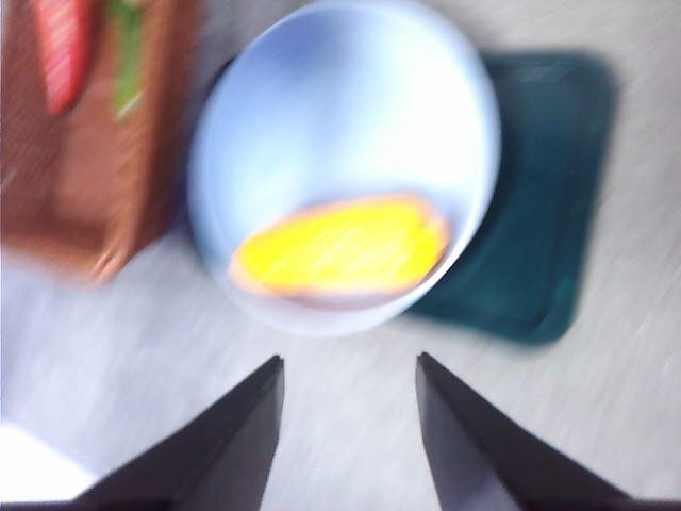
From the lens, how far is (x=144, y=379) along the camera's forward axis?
389mm

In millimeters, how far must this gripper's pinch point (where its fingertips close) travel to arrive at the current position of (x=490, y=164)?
165

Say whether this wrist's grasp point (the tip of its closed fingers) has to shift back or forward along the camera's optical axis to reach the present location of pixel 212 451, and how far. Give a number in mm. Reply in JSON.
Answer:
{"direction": "back", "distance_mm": 47}

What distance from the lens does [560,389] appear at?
0.251 metres

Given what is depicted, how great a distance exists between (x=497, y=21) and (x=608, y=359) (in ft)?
0.643

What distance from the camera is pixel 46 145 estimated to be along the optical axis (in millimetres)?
428

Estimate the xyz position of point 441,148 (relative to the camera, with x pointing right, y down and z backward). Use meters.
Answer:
(0.054, -0.062, -0.281)

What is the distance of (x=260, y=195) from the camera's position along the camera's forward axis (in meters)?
0.339

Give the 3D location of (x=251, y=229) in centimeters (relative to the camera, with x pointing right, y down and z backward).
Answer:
(-6.8, -1.7, -33.3)

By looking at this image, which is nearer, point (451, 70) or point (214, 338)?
point (451, 70)

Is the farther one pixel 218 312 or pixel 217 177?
pixel 218 312

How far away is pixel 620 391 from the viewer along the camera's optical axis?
239mm

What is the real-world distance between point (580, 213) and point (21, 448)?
514mm

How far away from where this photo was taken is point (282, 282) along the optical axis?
0.952ft

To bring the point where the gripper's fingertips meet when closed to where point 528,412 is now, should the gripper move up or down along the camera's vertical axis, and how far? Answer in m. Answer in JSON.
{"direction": "down", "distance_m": 0.055}

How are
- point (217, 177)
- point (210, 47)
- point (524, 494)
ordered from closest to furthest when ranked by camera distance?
point (524, 494)
point (217, 177)
point (210, 47)

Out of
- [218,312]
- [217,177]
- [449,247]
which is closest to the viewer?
[449,247]

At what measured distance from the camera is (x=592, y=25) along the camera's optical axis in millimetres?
256

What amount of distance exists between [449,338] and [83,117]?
369 mm

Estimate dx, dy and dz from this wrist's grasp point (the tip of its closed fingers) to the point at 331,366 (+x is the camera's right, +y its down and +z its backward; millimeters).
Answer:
(-12, 44, -191)

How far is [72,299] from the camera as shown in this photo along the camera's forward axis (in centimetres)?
43.8

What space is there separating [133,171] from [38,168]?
168 mm

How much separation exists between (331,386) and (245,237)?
11.6 centimetres

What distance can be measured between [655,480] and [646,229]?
4.77 inches

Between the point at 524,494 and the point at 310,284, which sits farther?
the point at 310,284

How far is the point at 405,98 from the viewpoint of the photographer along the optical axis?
29.5 centimetres

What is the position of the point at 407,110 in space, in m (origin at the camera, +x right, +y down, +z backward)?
(0.036, -0.088, -0.294)
